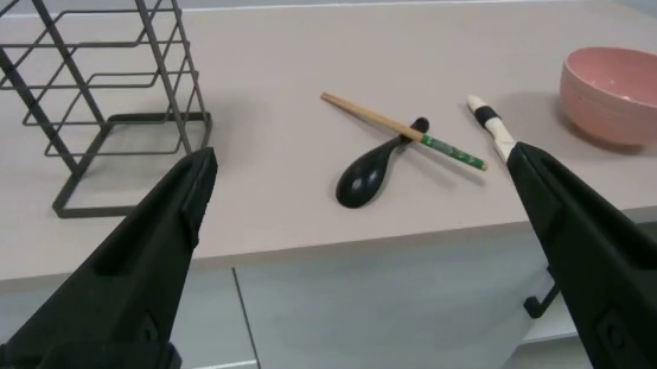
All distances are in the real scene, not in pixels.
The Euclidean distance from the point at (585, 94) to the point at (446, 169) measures seventeen centimetres.
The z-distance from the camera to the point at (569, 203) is ten centimetres.
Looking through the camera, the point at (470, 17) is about seventy-seven centimetres away.
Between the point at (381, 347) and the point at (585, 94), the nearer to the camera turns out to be the point at (585, 94).
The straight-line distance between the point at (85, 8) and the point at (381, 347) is eighty centimetres.
